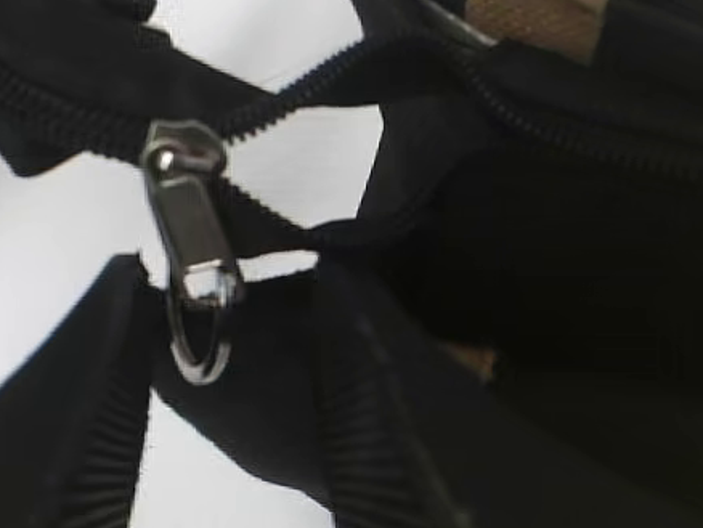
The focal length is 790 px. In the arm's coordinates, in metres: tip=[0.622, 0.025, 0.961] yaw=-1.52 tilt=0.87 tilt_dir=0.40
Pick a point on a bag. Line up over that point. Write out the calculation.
Bag: pixel (548, 228)
Spot straight below the gripper: (260, 328)
Gap right in the picture: about 0.048 m
Gap up in the picture: about 0.013 m
Picture right, in the arm's axes = (cos(yaw), sin(yaw)) = (cos(-1.52), sin(-1.52)) = (0.051, -0.999)
Picture up, in the arm's axes = (-sin(yaw), cos(yaw)) = (0.999, 0.051)
Move = gap right * picture right + gap up * picture up = 0.048 * (0.051, -0.999) + 0.013 * (0.999, 0.051) = (0.015, -0.047) m
Goal = tip + move = (0.622, 0.025) + (0.015, -0.047) = (0.637, -0.022) m
Distance to move = sqrt(0.015^2 + (-0.047)^2) = 0.049 m
Lined up already (within 0.02 m)? 0.049 >= 0.02, so no
